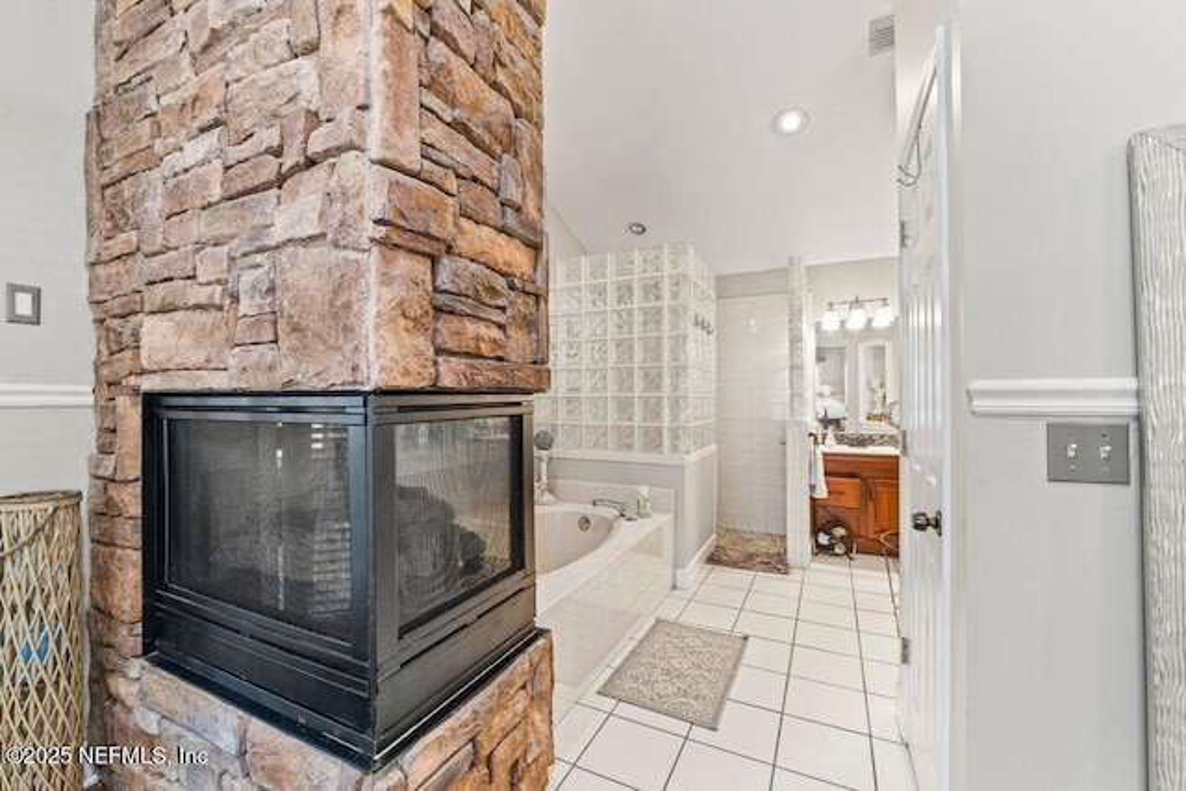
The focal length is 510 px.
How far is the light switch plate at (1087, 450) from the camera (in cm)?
96.9
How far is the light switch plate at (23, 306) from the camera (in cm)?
135.3
